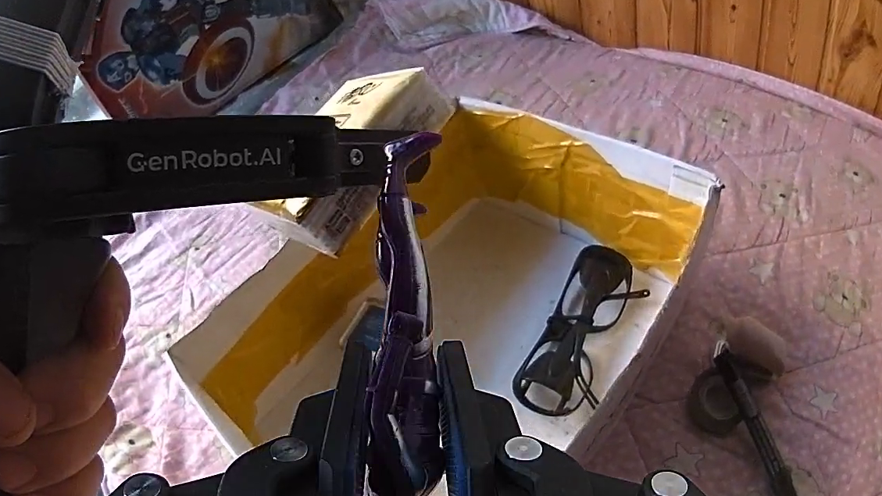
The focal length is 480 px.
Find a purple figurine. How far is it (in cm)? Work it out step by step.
Location: (405, 452)
Opposite edges: (370, 374), (435, 376)
Span in pixels = sqrt((435 - 370)**2 + (376 - 374)**2) = 65 px
Physical span ~ 1.4 cm
Distance from the camera = focal length * physical span / span in pixels = 480 * 1.4 / 65 = 10.3 cm
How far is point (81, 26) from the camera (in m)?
0.09
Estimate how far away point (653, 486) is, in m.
0.06
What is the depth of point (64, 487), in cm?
10.7
